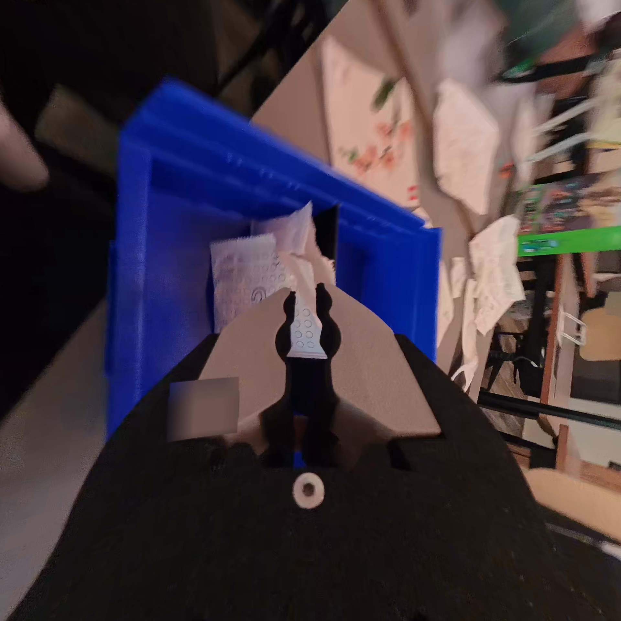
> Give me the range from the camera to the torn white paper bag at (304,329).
7.8 inches.
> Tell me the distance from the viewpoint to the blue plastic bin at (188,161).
6.6 inches.
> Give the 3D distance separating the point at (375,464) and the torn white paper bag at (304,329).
5.7 inches.
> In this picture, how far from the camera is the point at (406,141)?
16.5 inches.
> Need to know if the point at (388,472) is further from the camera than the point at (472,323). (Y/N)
N.
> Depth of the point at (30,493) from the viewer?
6.5 inches.
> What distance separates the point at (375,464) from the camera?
2.2 inches.
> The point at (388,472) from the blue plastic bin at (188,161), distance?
7.8 inches.
